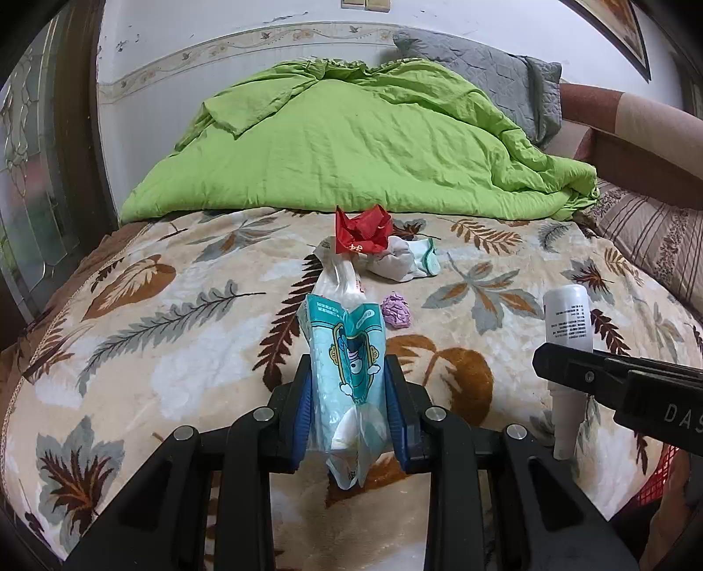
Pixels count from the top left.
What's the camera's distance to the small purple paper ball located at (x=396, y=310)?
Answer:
0.249 meters
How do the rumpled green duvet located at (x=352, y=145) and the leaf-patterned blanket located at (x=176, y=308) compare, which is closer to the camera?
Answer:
The leaf-patterned blanket
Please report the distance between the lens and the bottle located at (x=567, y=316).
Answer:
0.109 meters
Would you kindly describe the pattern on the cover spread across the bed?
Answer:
It has a print of large leaves in brown, grey and rust tones on a cream background.
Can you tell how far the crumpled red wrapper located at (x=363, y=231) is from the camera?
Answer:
0.289 meters
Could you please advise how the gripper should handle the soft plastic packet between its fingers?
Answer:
Please close the fingers gently around its middle, as the thin plastic can crumple or slip.
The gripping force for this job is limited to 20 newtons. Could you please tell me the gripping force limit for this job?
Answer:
20 newtons
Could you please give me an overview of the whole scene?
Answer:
A gripper reaches over a bed or couch where a few crumpled wrappers and a crumpled ball of paper lie on a patterned cover. A bright green duvet is heaped at the back, with cushions around it. A white tube-like container is held by a second black tool on the right.
